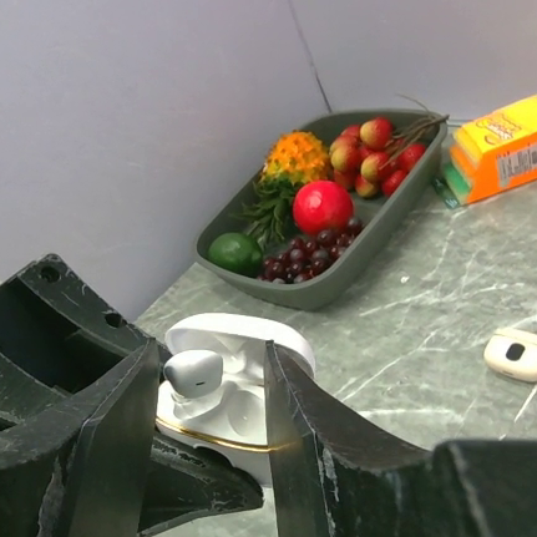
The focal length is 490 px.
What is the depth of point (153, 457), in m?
0.157
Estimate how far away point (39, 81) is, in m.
0.613
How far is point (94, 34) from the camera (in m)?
0.635
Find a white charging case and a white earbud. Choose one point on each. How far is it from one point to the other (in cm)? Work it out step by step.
White charging case: pixel (231, 429), depth ~ 15.3 cm
White earbud: pixel (194, 373), depth ~ 15.5 cm
Offset across the image ~ 2.1 cm
Depth offset = 15.5 - 15.3 = 0.2 cm
Distance = sqrt(offset across the image**2 + depth offset**2) = sqrt(2.1**2 + 0.2**2) = 2.1 cm
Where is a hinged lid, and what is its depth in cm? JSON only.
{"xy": [238, 337], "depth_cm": 15.3}
